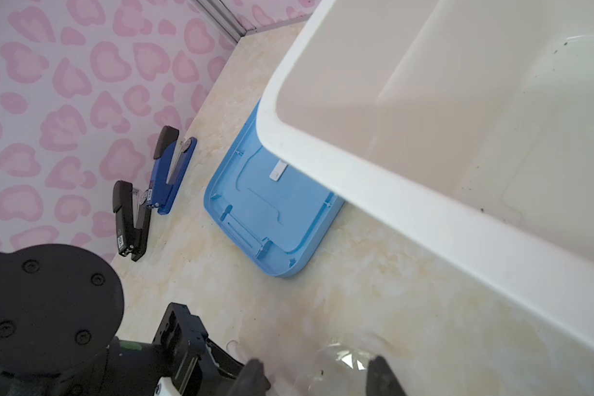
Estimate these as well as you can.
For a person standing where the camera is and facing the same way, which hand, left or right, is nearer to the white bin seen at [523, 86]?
Right

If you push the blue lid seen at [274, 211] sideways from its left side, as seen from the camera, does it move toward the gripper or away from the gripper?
Toward the gripper

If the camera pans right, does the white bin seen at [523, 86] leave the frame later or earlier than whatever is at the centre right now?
Later

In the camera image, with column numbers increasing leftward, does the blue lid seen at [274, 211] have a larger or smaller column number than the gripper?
Larger

